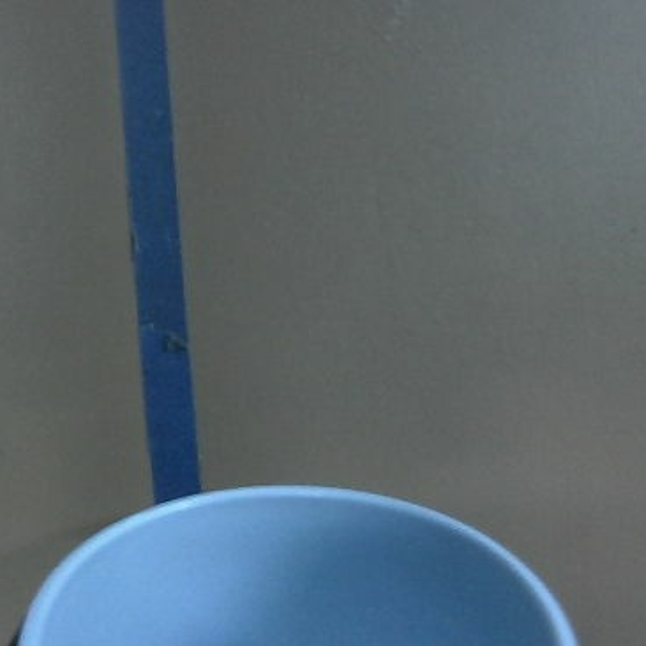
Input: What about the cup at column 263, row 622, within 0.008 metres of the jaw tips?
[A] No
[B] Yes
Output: [A] No
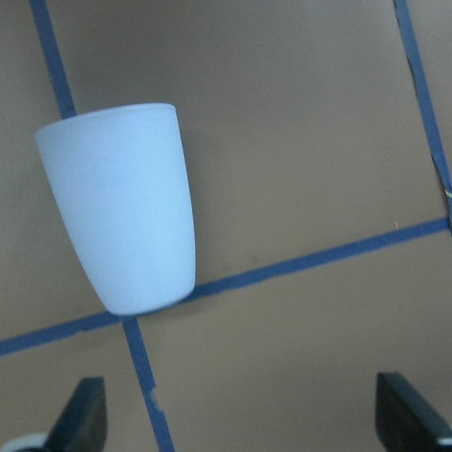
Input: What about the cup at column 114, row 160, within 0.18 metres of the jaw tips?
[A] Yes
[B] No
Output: [A] Yes
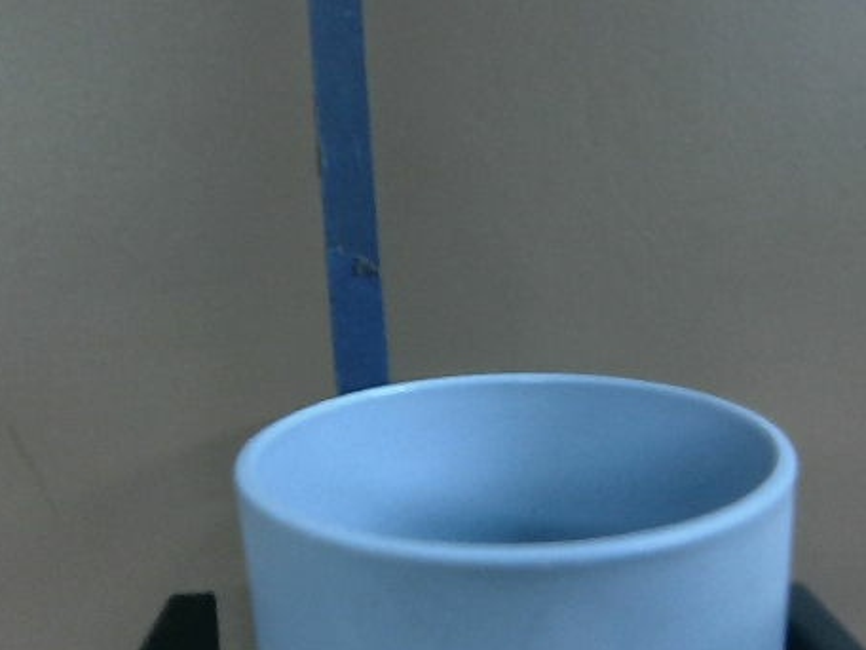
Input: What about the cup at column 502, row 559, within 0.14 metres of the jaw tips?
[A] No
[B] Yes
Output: [B] Yes
